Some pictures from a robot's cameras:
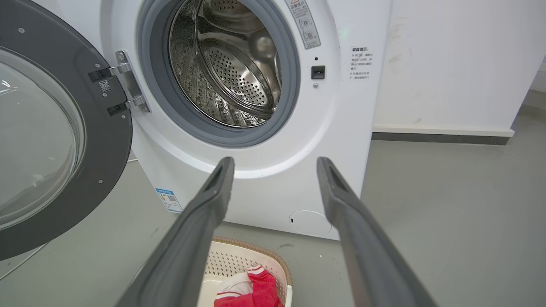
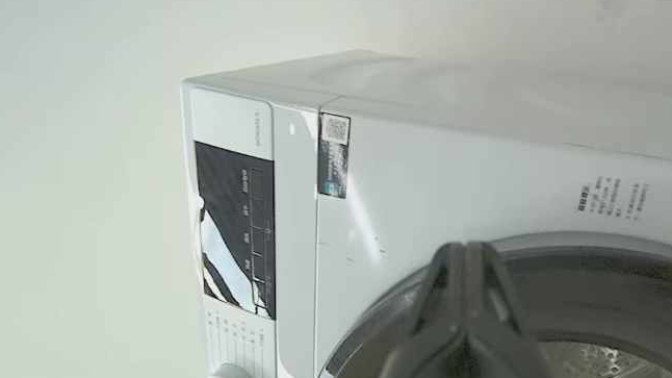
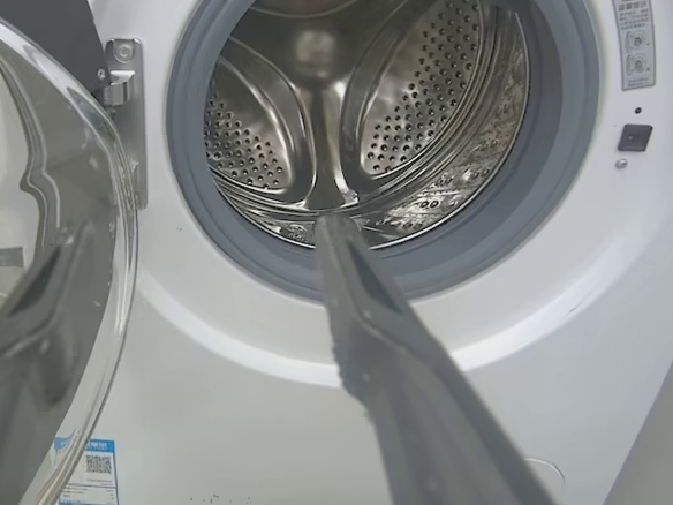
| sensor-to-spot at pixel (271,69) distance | 78.6 cm |
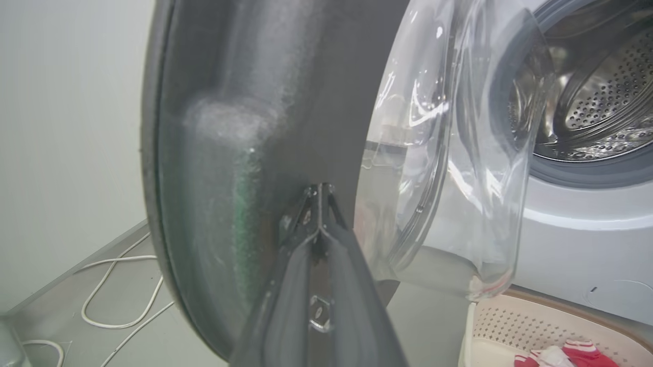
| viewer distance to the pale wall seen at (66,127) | 67.7 cm |
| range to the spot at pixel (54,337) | 62.1 cm |
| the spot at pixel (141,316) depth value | 66.0 cm |
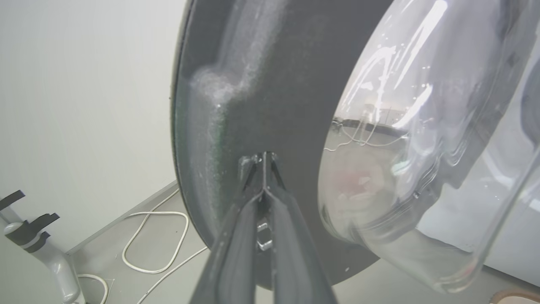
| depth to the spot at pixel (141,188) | 88.8 cm |
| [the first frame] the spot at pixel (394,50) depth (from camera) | 78.8 cm |
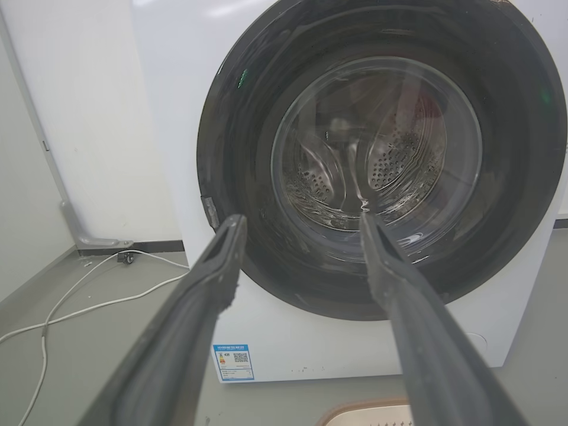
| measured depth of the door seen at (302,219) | 49.6 cm |
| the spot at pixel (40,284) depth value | 109.8 cm |
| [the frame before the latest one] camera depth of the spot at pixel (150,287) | 62.1 cm |
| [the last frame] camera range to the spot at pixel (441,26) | 30.5 cm |
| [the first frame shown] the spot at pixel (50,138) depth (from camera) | 37.3 cm |
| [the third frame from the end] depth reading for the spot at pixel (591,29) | 59.2 cm |
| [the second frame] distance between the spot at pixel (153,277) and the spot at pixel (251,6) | 62.0 cm |
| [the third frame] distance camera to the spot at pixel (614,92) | 48.2 cm |
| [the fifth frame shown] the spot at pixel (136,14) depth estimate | 65.2 cm |
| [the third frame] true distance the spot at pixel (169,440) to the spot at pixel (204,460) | 4.4 cm |
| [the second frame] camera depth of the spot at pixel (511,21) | 87.5 cm |
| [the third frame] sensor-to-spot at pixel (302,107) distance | 81.6 cm |
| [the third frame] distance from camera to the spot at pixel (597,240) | 54.6 cm |
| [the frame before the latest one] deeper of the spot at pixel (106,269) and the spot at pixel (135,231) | the spot at pixel (135,231) |
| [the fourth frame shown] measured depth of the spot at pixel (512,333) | 48.6 cm |
